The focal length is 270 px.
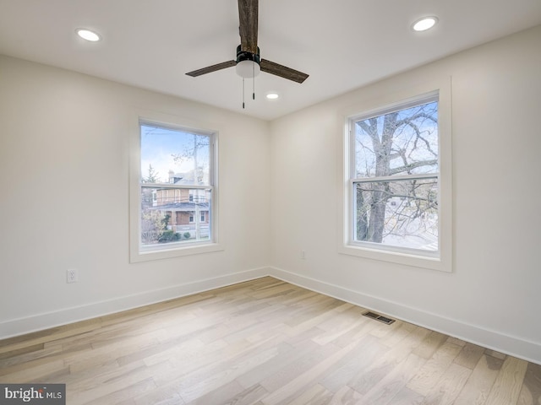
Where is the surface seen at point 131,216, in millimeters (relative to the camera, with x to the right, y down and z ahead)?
(-1606, 161, 3092)

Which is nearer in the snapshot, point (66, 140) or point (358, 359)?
point (358, 359)

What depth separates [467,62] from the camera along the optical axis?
237 centimetres

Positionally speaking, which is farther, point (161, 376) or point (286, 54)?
point (286, 54)

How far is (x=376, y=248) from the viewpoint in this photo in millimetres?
3141

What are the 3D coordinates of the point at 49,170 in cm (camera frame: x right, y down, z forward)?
(-217, -32, 262)

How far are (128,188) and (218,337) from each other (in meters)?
1.93

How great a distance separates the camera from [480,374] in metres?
1.92

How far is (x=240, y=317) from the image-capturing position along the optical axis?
9.27ft

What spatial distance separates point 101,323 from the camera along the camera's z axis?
2711mm

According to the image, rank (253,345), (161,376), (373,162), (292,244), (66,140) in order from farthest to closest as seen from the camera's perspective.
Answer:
(292,244)
(373,162)
(66,140)
(253,345)
(161,376)

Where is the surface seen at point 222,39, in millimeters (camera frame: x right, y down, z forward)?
(-398, -1364, 2232)

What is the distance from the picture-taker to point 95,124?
2865 mm

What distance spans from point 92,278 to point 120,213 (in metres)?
0.74

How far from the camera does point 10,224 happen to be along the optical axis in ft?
8.03

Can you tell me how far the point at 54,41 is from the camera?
2.23 metres

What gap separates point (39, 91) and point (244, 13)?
229 centimetres

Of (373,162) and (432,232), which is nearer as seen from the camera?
(432,232)

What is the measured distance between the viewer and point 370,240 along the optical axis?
3.23 m

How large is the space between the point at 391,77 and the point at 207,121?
2.35 meters

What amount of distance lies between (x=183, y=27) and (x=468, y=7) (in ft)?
6.73

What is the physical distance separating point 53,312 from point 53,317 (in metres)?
0.05

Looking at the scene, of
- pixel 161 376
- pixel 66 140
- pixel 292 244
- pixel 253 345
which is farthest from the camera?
pixel 292 244
